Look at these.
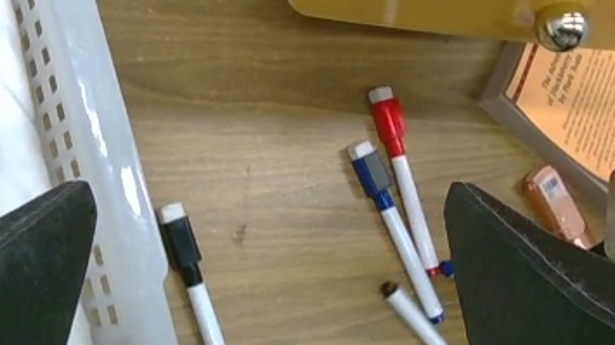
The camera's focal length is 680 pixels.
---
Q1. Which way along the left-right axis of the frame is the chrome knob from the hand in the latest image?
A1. Right.

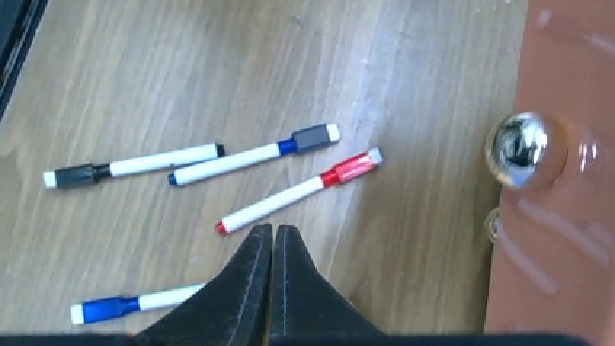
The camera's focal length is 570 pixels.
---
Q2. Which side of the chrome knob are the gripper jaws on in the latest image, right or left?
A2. Left.

